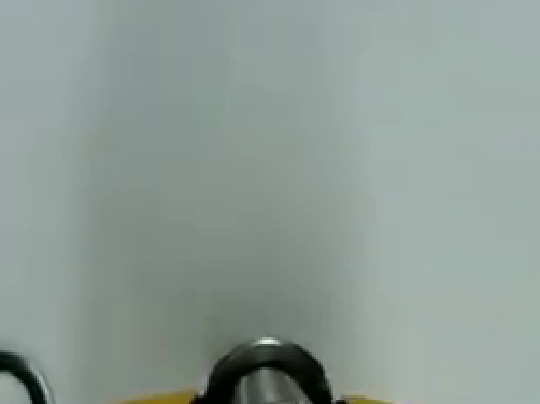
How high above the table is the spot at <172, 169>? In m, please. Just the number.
0.000

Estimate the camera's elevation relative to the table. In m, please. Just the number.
0.141

